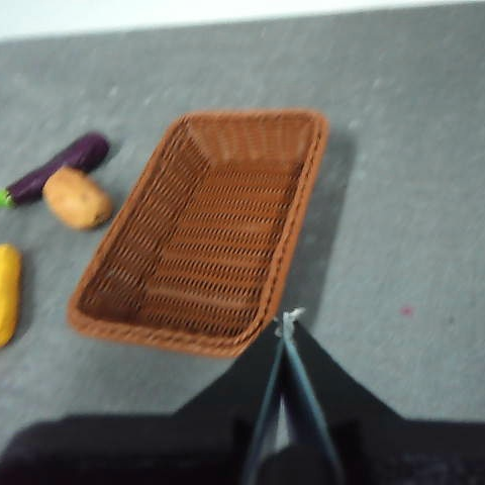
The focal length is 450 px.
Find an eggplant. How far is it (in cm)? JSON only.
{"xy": [83, 156], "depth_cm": 58.5}
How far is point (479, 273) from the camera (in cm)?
40.6
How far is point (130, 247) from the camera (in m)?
0.455
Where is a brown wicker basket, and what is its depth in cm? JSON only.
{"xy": [186, 272], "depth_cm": 46.5}
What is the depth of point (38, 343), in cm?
46.3
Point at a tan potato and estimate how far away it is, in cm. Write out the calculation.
Position in the image: (81, 204)
Edges: (52, 176), (100, 224)
Size in the image = √((100 − 52)² + (224 − 176)²) = 68 px
Actual size ≈ 7.8 cm
Depth = focal length × actual size / size in the image = 450 × 7.8 / 68 = 51.6 cm
